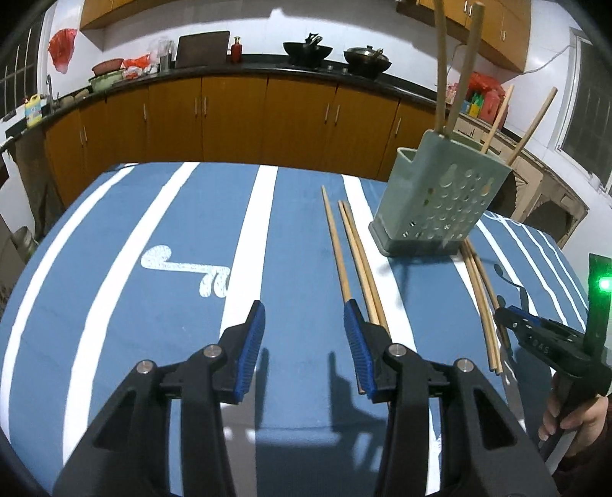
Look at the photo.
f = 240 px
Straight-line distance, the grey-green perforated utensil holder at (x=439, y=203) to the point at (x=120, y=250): 33.2 cm.
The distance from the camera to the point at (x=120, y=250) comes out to 19.2 cm.
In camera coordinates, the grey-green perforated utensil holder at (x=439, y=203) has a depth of 20.2 cm.
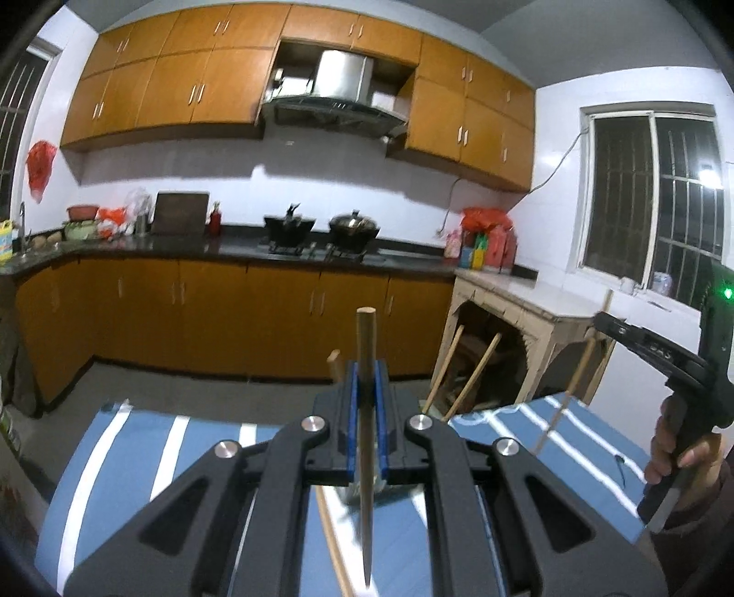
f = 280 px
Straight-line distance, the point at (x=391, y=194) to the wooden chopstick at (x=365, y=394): 202.0 cm.
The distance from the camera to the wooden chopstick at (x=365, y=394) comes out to 10.2 cm.
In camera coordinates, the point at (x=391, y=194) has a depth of 195.0 cm.
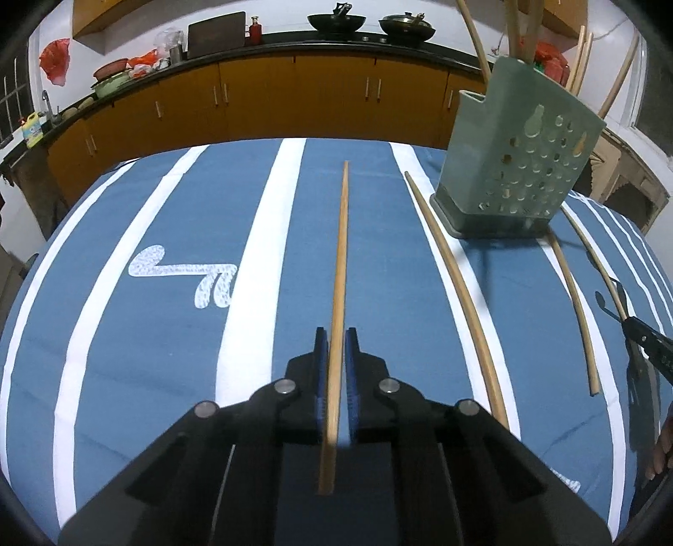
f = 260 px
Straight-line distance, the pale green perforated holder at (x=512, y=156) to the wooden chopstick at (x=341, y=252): 13.6 cm.
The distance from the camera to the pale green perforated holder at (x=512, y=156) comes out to 12.8 cm.
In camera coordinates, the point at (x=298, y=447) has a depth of 9.5 cm.
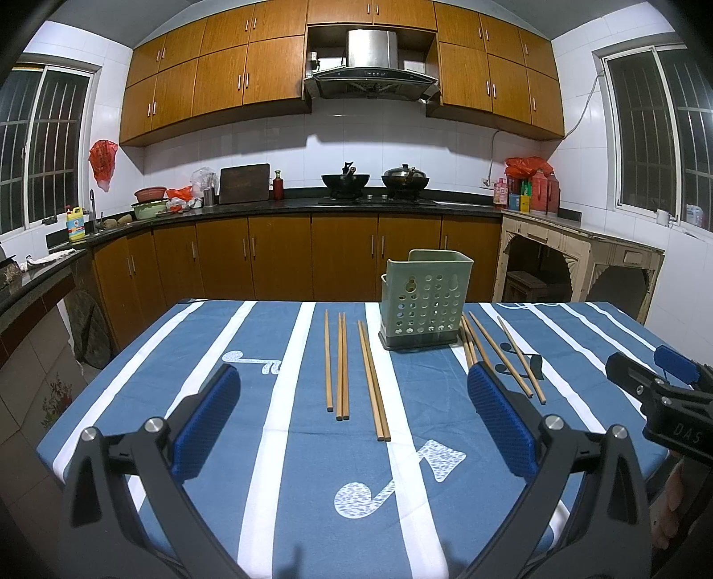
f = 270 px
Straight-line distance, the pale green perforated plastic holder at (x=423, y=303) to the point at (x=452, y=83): 178.4 cm.
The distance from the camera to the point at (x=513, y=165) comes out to 179.0 cm.
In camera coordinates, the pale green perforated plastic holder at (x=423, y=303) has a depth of 39.5 cm.
